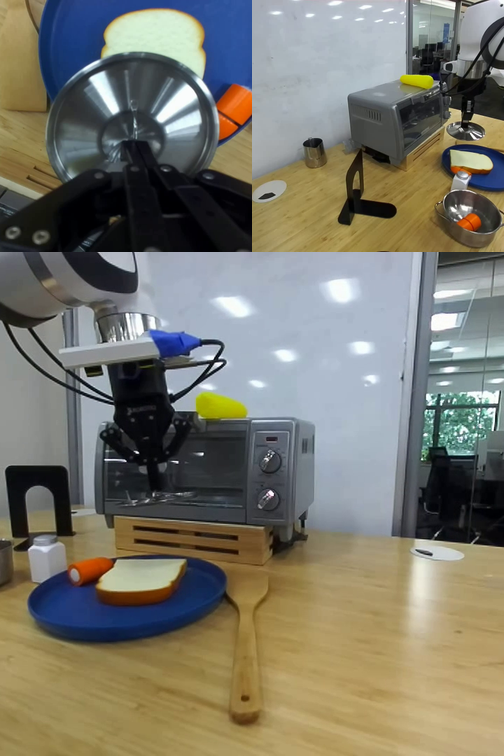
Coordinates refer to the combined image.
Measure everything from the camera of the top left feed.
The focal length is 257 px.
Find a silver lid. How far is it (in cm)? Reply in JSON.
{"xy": [175, 108], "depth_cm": 17.3}
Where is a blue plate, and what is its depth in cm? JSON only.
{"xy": [73, 38], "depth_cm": 28.5}
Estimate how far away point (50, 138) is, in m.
0.179
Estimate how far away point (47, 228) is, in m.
0.088
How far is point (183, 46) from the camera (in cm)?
25.5
